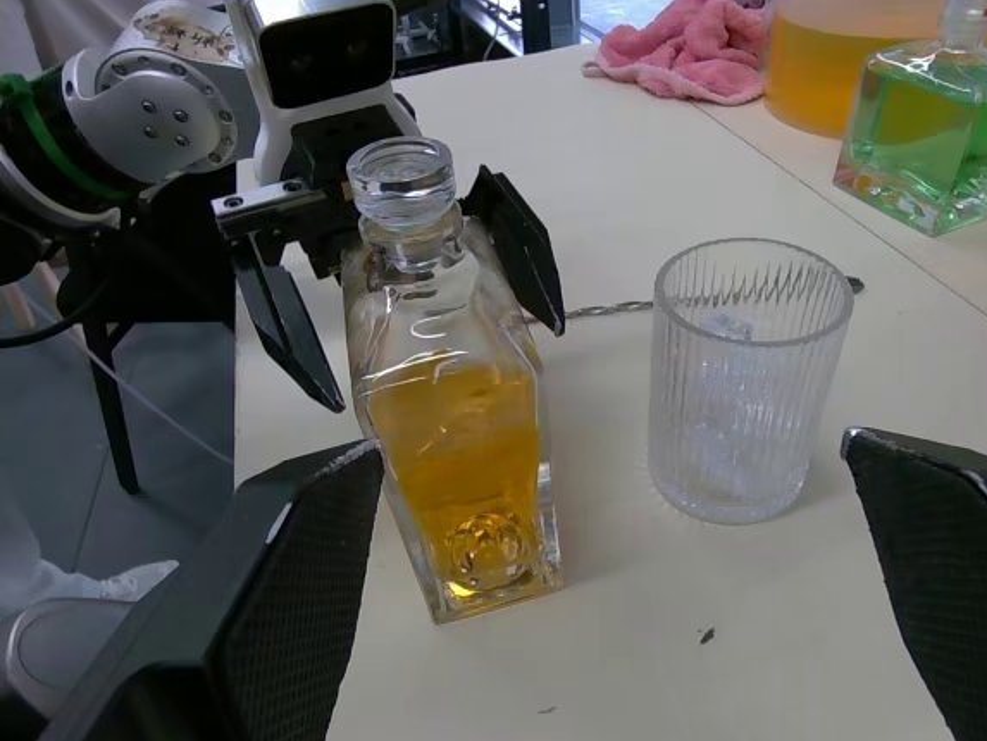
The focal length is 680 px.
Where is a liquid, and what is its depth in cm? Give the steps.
Pixel: (453, 424)
Edge pixels: (398, 487), (538, 461)
Apparent size = √((538 − 398)² + (487 − 461)²) = 142 px
Physical size ≈ 4.3 cm
Depth = focal length × physical size / apparent size = 680 × 4.3 / 142 = 20.6 cm
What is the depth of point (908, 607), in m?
0.087
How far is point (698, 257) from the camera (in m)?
0.259
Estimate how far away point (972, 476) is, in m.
0.074
